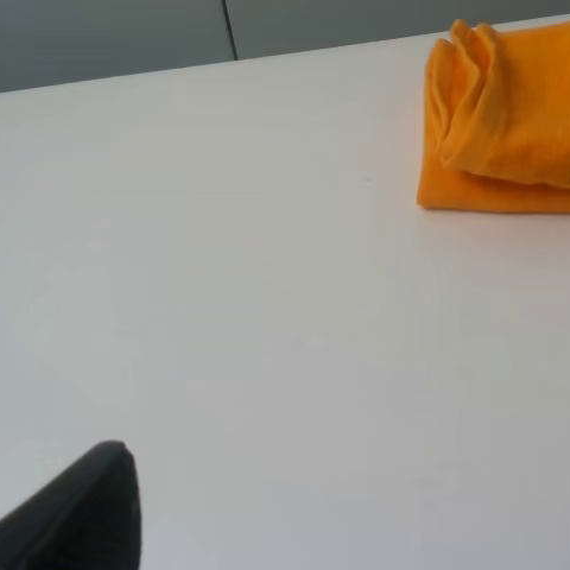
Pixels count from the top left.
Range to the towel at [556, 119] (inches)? around 18.5 inches
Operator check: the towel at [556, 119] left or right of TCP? right
